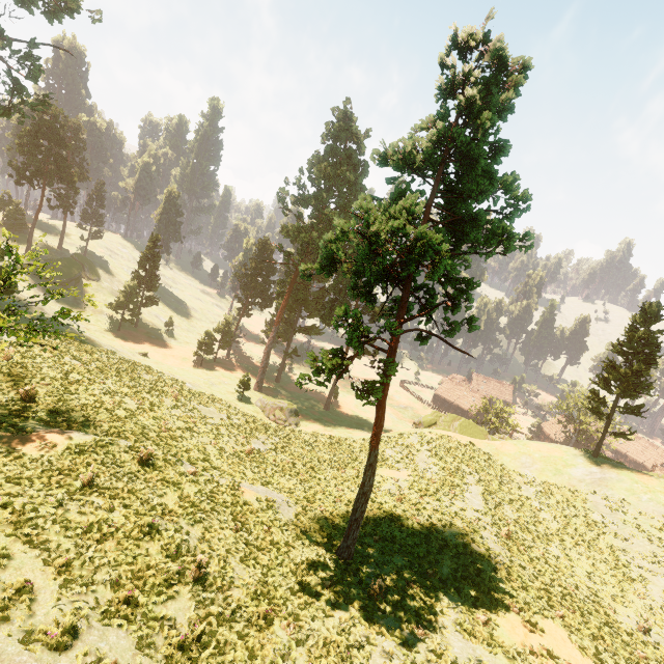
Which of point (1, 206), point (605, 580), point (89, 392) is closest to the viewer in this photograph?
point (89, 392)

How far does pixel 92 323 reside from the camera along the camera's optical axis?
5219 centimetres

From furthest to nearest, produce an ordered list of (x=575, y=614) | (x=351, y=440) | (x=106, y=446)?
(x=351, y=440), (x=575, y=614), (x=106, y=446)

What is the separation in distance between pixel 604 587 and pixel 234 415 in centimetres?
3057

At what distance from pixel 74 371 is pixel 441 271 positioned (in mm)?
22580

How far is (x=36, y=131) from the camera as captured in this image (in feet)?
162

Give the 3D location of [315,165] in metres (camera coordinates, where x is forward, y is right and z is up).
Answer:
(47.44, -2.30, 23.79)

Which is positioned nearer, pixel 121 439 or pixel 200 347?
pixel 121 439

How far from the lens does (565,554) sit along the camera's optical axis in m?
22.7

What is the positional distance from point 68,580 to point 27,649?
2.16 m

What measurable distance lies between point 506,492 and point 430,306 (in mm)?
23628

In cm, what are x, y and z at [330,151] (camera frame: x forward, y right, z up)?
(4569, -21, 2477)

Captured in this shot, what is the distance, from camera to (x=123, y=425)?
18281mm

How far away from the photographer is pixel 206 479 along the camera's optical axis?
16.4 meters

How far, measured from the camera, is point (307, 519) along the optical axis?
18.2 m

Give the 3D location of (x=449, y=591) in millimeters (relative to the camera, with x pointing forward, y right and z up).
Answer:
(14773, 5240, -11565)

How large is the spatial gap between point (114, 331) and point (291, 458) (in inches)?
1640

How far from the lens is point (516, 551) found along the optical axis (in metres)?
19.6

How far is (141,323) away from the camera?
60938 mm

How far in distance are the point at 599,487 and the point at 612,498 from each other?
132 centimetres

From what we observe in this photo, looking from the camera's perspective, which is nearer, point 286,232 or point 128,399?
point 128,399

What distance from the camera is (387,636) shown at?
37.9 feet

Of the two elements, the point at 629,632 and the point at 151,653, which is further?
the point at 629,632
